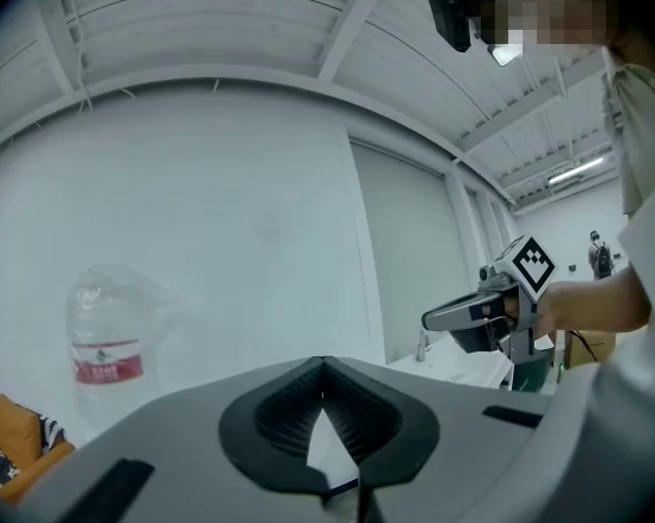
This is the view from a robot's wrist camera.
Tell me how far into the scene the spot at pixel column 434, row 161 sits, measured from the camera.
1783 mm

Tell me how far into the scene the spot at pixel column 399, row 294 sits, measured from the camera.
1237 mm

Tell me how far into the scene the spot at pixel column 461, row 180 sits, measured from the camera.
1959 mm

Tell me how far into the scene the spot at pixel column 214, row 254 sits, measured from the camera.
684 mm

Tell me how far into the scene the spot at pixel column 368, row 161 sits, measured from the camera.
1458 mm

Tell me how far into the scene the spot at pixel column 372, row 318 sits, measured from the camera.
916 mm

